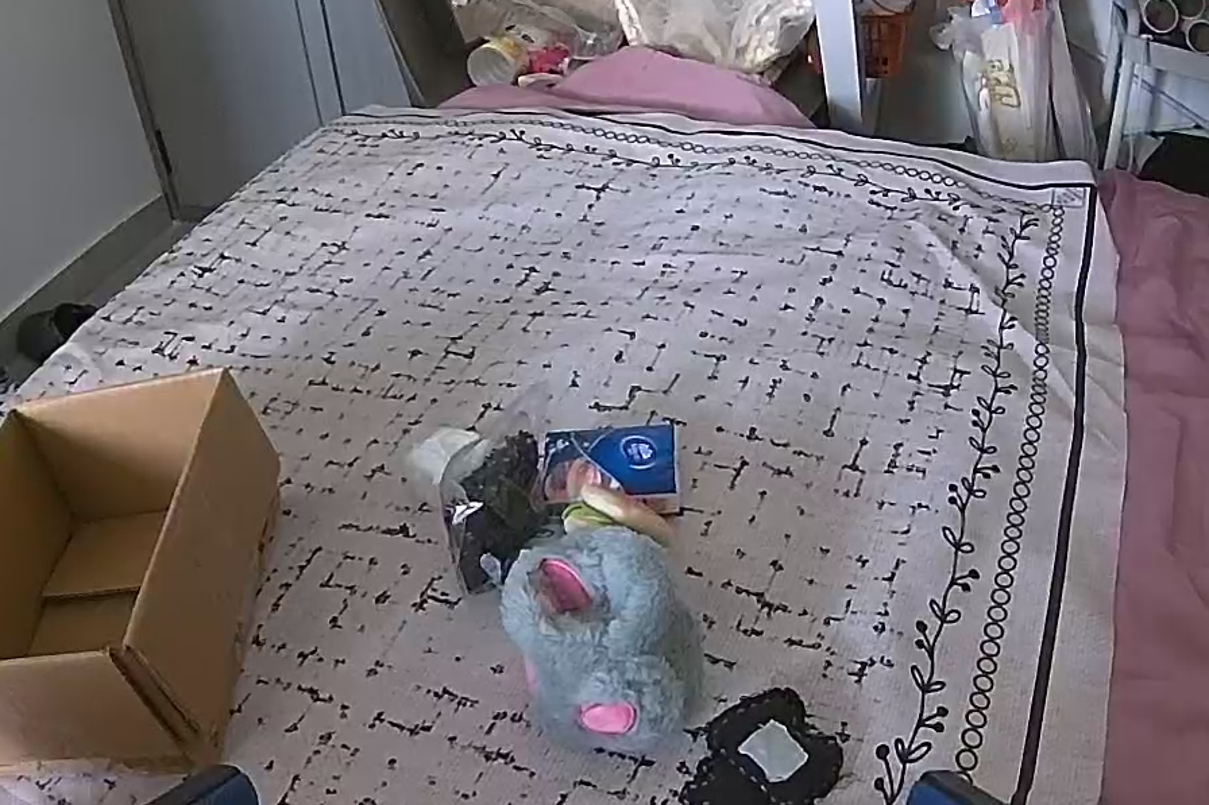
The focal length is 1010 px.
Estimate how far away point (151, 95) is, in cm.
176.3
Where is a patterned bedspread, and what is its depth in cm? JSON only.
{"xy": [881, 351], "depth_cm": 61.0}
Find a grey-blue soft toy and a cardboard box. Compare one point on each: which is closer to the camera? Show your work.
Grey-blue soft toy: pixel (597, 619), depth ~ 41.4 cm
Cardboard box: pixel (78, 607), depth ~ 53.6 cm
Comparison: 41.4 < 53.6
Closer: grey-blue soft toy
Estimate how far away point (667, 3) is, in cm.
103.9
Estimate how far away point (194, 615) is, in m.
0.44
